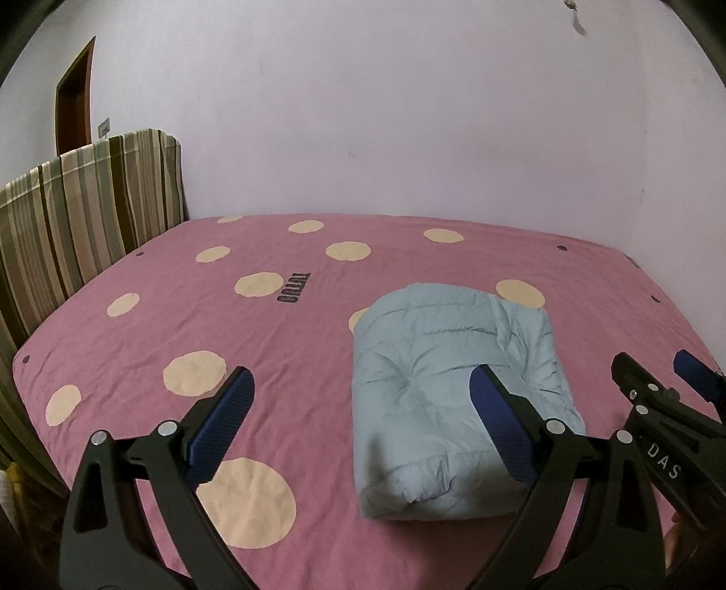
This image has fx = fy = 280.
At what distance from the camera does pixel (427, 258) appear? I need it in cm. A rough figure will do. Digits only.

63

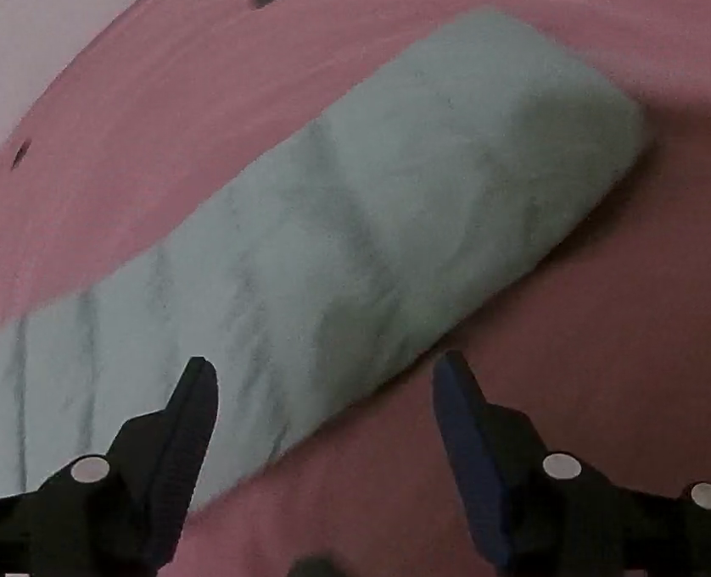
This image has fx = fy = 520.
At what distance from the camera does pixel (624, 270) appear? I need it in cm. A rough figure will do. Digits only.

15

